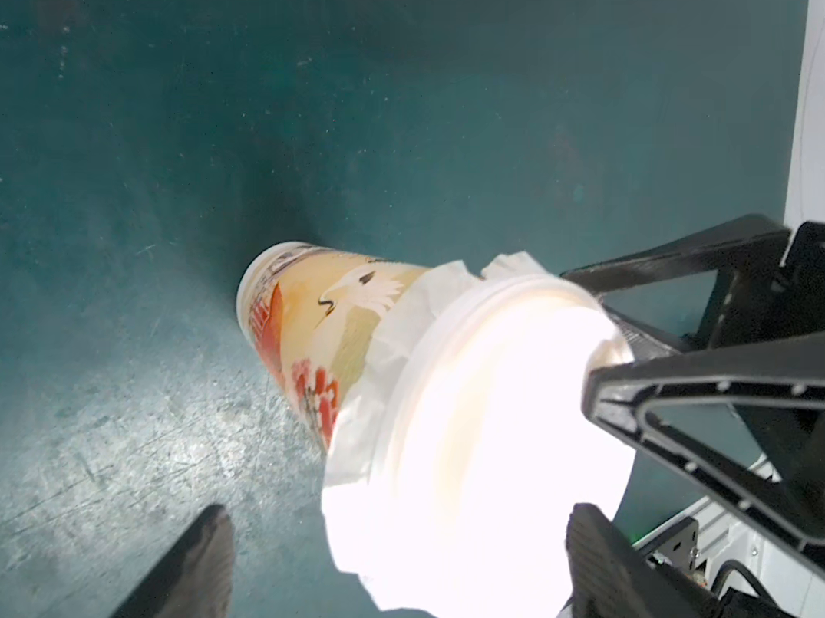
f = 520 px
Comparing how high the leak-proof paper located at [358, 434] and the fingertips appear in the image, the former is higher.
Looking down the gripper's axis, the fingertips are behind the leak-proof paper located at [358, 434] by 2.9 centimetres.
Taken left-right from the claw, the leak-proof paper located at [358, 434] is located 1.0 centimetres to the left.
